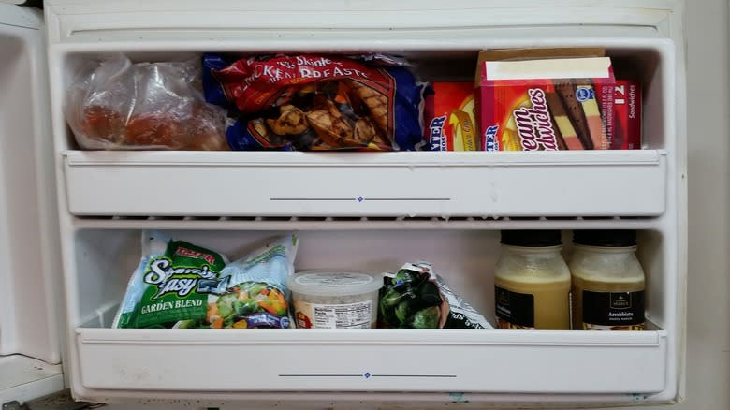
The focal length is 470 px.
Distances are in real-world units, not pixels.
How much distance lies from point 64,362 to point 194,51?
622 millimetres

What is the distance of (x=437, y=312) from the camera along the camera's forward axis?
2.55ft

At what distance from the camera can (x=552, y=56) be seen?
76 cm

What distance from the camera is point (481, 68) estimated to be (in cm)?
75

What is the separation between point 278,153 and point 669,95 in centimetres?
62

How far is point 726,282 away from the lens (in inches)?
35.5

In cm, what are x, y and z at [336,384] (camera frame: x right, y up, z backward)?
(-5, -29, -75)

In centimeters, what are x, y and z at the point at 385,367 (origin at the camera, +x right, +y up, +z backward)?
(3, -26, -74)

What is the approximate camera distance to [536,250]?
0.78m

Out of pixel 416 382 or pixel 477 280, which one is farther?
pixel 477 280

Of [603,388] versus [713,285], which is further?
[713,285]

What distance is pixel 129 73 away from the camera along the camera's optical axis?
76 centimetres

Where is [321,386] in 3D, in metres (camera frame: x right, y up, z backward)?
(-0.07, -0.29, -0.75)

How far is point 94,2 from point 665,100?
972 millimetres

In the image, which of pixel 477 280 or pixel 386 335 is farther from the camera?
pixel 477 280

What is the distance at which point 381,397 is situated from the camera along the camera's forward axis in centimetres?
78

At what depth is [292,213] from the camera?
736 mm

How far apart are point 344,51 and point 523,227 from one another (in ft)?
1.31

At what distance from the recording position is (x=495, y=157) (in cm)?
72

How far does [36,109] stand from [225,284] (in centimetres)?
47

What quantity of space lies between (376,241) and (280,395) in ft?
1.05
